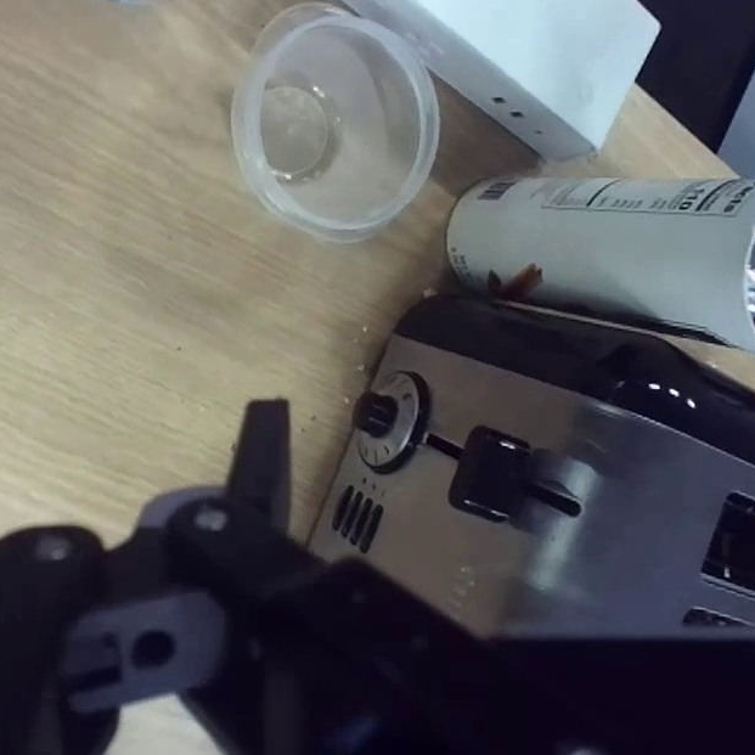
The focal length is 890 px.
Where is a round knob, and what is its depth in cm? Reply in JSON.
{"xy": [379, 416], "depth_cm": 42.2}
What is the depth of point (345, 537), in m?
0.42
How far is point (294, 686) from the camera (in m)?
0.10
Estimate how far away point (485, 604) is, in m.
0.34
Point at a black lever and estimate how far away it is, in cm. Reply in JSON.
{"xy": [490, 474], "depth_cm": 34.1}
